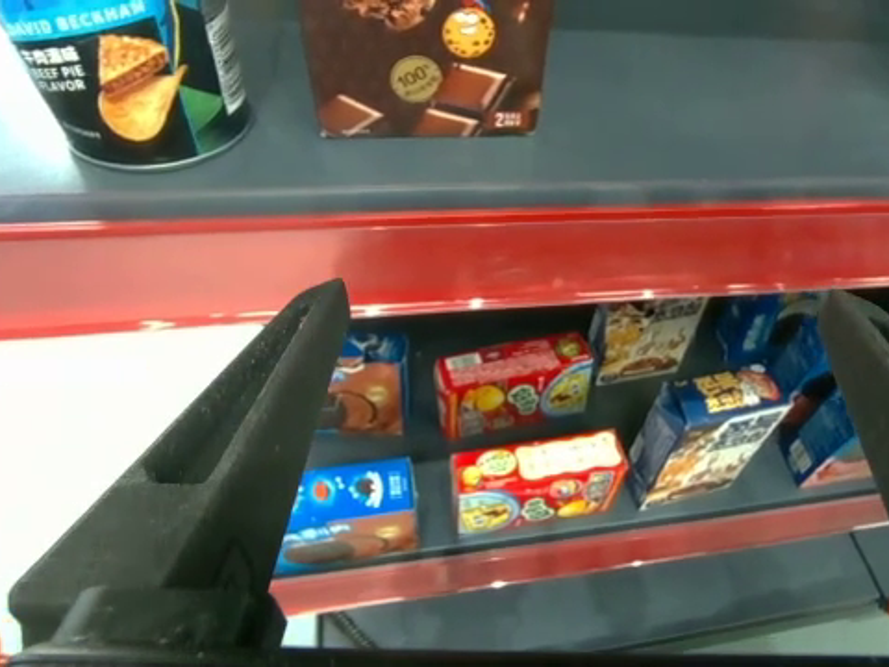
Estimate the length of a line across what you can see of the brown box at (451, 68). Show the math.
Real size: about 8.6 cm
Edge pixels: (310, 68), (543, 68)
Apparent size = 543 - 310 = 233 px
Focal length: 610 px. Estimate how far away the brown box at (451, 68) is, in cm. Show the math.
Depth = focal length * real size / apparent size = 610 * 8.6 / 233 = 22.5 cm
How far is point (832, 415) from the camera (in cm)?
57.6
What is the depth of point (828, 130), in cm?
28.4
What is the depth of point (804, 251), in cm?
26.8
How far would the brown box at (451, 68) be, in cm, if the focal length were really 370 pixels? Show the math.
Depth = focal length * real size / apparent size = 370 * 8.6 / 233 = 13.7 cm
